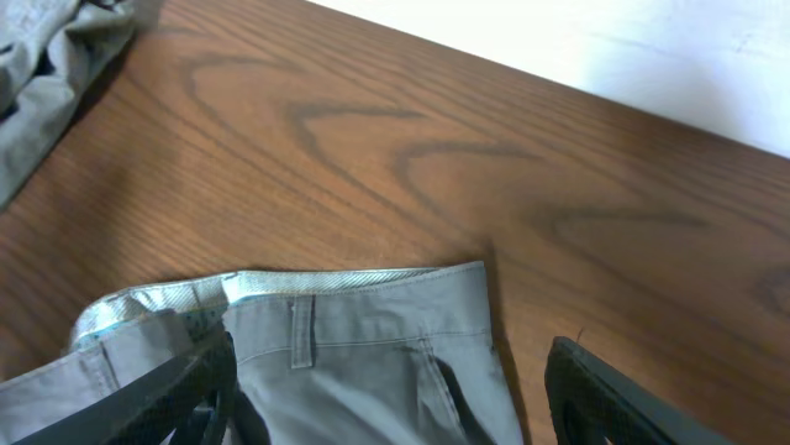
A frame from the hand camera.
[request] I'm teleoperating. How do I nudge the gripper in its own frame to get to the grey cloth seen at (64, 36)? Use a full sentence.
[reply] For the jaws to reach the grey cloth seen at (64, 36), they need to travel 0.247 meters to the left, 0.073 meters up and 0.255 meters forward.
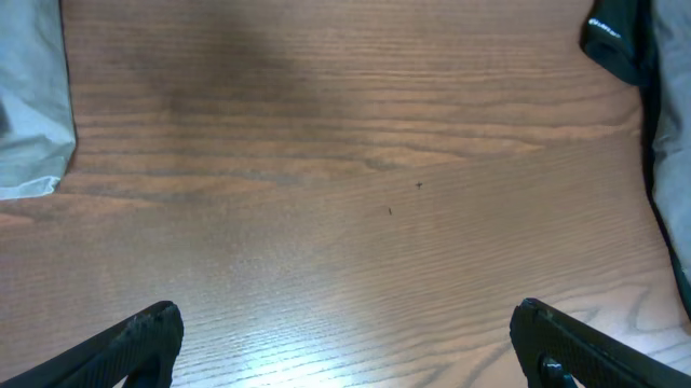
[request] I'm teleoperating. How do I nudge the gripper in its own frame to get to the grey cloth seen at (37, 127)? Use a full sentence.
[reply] For the jaws to reach the grey cloth seen at (37, 127), they need to travel 0.203 meters to the left, 0.012 meters up and 0.151 meters forward.
